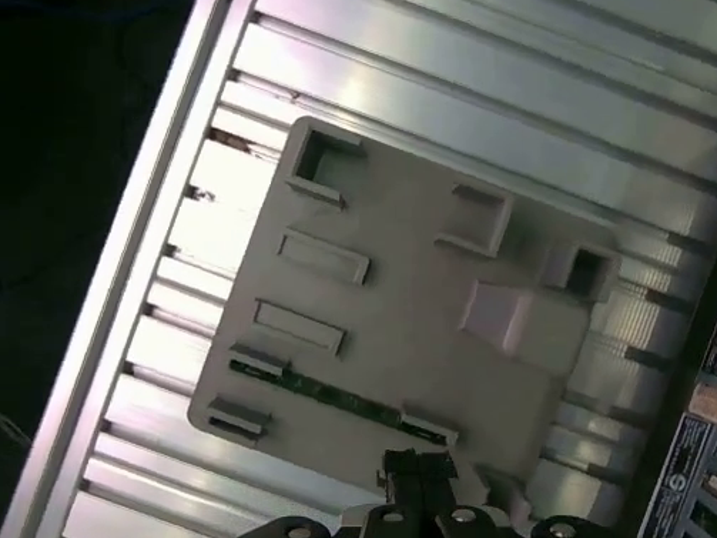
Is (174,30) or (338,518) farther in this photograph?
(174,30)

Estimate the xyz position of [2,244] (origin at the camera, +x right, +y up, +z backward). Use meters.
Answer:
(-0.748, 0.051, -1.209)

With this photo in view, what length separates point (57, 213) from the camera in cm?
120.5

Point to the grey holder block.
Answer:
(399,296)

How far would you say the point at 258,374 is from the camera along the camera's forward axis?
0.332m

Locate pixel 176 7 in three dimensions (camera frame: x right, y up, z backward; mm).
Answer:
(-384, 550, -1189)

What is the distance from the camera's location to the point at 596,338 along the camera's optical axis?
0.356 metres

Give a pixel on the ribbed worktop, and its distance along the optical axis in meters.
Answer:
(529, 39), 0.355 meters

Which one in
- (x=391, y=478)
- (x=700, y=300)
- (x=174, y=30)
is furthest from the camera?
(x=174, y=30)

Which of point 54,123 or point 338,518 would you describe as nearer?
point 338,518

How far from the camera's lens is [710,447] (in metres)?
0.331

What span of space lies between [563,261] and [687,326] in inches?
3.92

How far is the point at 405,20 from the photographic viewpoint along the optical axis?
14.08 inches

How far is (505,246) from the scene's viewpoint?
35.1cm

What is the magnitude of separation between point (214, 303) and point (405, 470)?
0.239 meters

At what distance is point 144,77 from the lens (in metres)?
1.193

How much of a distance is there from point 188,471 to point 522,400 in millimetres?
218

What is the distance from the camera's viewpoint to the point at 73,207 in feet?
3.950

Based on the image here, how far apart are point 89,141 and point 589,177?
1124mm
